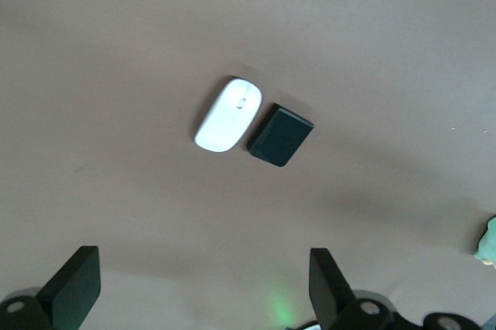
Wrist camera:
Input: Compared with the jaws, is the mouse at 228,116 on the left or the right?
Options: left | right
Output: right
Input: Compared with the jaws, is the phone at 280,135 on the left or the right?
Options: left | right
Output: right
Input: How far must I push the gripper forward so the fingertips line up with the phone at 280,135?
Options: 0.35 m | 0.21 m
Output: 0.35 m
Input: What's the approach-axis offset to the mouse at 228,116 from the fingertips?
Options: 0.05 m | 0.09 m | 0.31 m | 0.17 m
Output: 0.31 m
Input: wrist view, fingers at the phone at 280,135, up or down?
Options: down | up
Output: up
